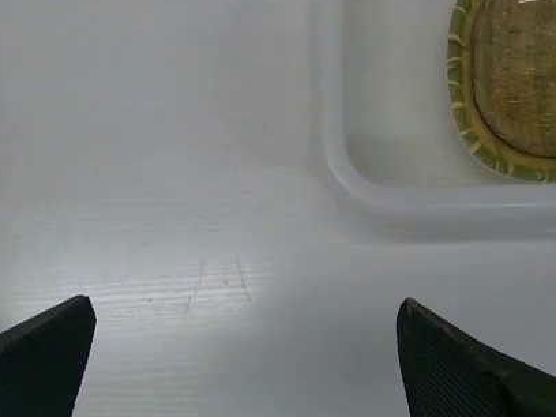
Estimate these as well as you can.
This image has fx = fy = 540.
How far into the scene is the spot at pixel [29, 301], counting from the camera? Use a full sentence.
The image puts the spot at pixel [29, 301] at a depth of 39.7 centimeters.
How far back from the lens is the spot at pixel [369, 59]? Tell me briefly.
The spot at pixel [369, 59] sits 43.8 centimeters from the camera.
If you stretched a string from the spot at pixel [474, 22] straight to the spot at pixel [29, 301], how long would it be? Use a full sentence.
Between the spot at pixel [474, 22] and the spot at pixel [29, 301], the distance is 39.9 centimeters.
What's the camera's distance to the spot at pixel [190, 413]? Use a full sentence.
The spot at pixel [190, 413] is at a depth of 38.5 centimeters.
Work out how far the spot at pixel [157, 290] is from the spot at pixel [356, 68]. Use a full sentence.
The direct distance between the spot at pixel [157, 290] and the spot at pixel [356, 68] works out to 23.4 centimeters.
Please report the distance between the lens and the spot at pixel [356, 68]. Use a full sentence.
From the viewpoint of this photo, the spot at pixel [356, 68] is 43.6 centimeters away.
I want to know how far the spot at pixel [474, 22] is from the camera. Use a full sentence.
The spot at pixel [474, 22] appears at a camera distance of 41.7 centimeters.
